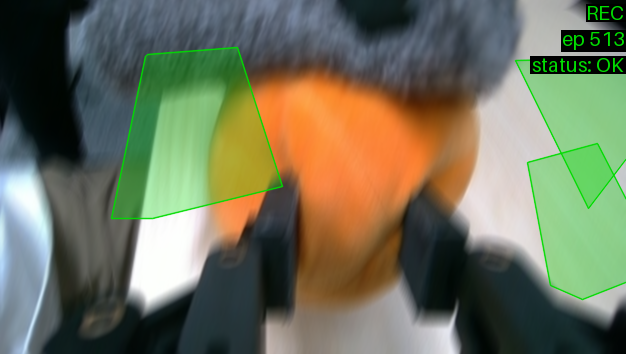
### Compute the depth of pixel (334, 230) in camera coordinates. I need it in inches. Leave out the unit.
3.4

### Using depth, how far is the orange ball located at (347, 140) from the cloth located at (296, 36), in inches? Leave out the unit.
1.1

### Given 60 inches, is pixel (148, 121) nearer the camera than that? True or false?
true

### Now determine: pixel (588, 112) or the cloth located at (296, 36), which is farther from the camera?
pixel (588, 112)

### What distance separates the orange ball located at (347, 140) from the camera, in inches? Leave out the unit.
3.2

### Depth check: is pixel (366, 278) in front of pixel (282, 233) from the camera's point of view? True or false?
false

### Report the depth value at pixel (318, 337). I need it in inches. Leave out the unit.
6.6

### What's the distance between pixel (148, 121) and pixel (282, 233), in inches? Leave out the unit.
48.1

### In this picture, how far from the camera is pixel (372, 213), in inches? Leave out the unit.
3.3

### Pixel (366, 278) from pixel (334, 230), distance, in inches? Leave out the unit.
0.8

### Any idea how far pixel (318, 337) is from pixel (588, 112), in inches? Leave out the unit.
14.1

